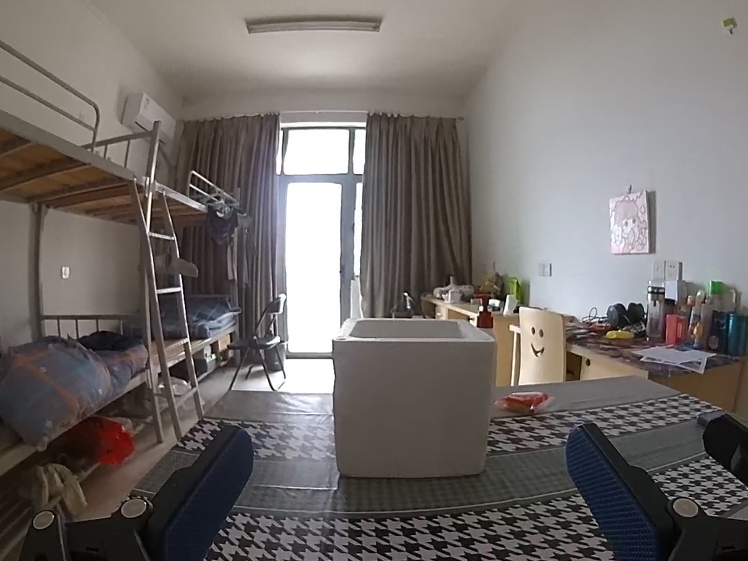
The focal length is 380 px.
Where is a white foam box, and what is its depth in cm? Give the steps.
Location: (414, 399)
Edge pixels: (333, 397), (491, 397)
Span in pixels = 491 − 333 = 158 px
Physical span ≈ 17.1 cm
Depth = focal length × physical span / span in pixels = 380 × 17.1 / 158 = 41.1 cm
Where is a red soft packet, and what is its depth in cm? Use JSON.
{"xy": [525, 402], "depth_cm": 61.0}
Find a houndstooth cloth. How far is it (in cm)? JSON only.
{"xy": [394, 553], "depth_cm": 27.7}
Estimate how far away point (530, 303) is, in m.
2.800
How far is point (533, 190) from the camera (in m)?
2.652
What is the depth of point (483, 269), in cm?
376.3
